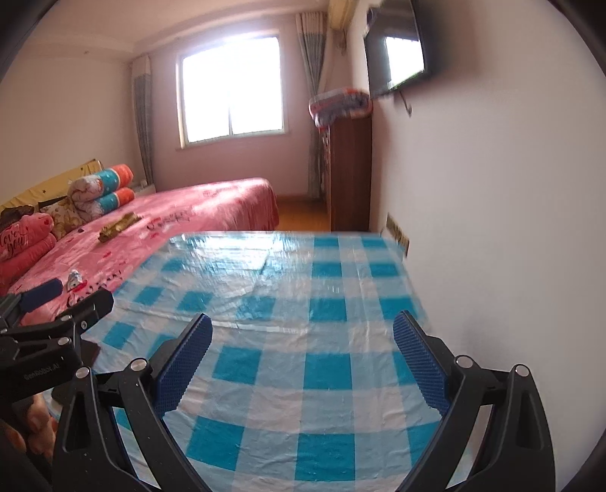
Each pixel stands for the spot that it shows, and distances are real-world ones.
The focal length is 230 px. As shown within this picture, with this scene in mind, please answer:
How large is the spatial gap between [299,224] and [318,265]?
5.676 feet

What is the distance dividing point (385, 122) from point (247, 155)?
6.390 feet

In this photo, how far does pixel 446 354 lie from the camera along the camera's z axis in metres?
0.074

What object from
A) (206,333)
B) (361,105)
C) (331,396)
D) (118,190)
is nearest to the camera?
(206,333)

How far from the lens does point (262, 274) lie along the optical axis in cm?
44.0

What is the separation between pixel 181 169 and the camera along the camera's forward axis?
2.684 m

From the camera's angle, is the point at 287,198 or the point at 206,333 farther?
the point at 287,198

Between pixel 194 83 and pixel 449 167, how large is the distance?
10.413 feet

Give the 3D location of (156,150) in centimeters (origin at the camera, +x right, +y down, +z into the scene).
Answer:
(-207.1, -139.0, 254.1)

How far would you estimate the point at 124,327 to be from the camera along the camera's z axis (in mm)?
293

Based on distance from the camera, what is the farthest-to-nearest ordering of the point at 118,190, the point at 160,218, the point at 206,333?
the point at 118,190, the point at 160,218, the point at 206,333

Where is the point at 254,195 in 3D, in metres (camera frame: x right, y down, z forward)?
(-0.337, -0.364, 1.492)

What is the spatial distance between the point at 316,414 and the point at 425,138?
0.902m

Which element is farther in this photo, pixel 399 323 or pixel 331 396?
pixel 331 396

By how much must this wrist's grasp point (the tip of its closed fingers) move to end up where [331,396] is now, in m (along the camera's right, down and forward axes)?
(0.027, 0.125, 0.092)

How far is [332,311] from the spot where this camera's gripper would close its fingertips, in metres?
0.228

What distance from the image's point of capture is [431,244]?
0.781 meters

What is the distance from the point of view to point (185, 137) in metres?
2.566

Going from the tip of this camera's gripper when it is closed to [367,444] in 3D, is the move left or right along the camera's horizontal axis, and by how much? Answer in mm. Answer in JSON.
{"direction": "right", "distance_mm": 61}

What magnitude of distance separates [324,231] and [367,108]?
1.081 meters

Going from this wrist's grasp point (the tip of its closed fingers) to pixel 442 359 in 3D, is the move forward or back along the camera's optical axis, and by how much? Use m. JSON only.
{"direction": "back", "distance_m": 0.058}

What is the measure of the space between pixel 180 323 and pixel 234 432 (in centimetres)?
20.1

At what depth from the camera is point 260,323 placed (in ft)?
1.066

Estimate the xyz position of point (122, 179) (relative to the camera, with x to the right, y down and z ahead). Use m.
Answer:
(-1.819, -0.704, 1.709)

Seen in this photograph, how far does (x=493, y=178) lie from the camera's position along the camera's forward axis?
393 mm

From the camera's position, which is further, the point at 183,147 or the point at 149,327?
the point at 183,147

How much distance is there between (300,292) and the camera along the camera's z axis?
15.29 inches
